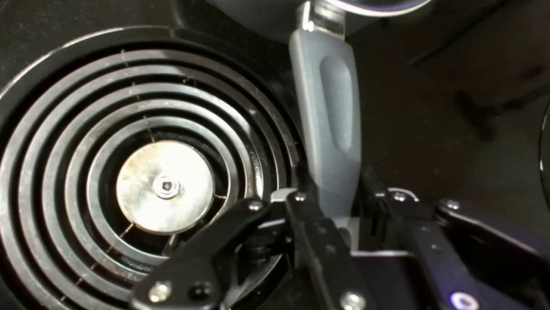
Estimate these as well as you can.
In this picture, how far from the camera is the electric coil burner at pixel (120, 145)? 8.1 in
